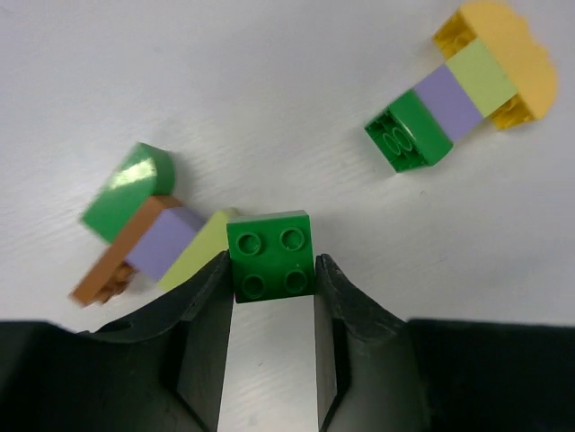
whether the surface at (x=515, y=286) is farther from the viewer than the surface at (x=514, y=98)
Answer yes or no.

Yes

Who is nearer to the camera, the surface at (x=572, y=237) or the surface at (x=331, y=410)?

surface at (x=331, y=410)

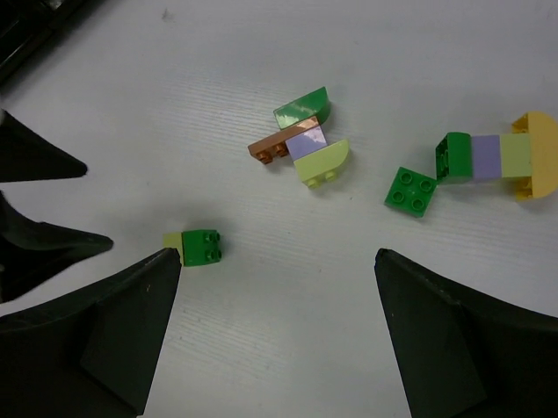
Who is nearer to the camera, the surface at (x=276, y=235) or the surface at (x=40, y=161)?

surface at (x=40, y=161)

